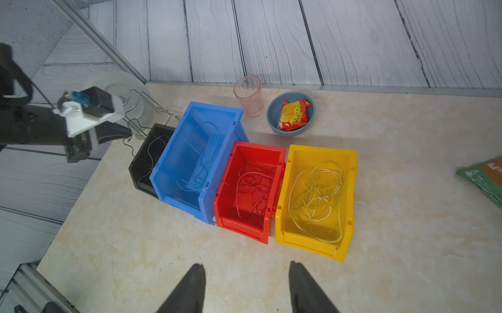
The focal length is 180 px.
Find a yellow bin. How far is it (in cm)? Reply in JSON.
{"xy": [306, 158], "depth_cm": 36.2}
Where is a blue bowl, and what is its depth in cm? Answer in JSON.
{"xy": [293, 96], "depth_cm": 45.1}
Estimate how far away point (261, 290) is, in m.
0.35
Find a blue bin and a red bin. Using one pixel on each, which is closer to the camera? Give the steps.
Blue bin: pixel (187, 173), depth ~ 47.1 cm
Red bin: pixel (246, 198), depth ~ 42.0 cm
Depths: 42.0 < 47.1
Answer: red bin
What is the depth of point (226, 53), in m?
0.51
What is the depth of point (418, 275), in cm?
28.9
